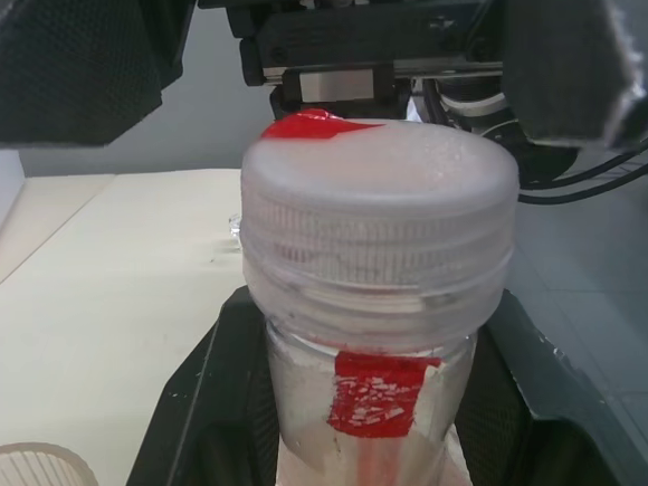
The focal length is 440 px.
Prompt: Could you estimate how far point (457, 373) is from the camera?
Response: 6.1 centimetres

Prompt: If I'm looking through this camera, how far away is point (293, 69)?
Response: 11.1 centimetres

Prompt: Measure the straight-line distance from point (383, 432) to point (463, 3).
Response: 8.6 centimetres

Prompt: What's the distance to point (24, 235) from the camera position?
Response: 46.1 centimetres

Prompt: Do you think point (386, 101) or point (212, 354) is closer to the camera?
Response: point (212, 354)

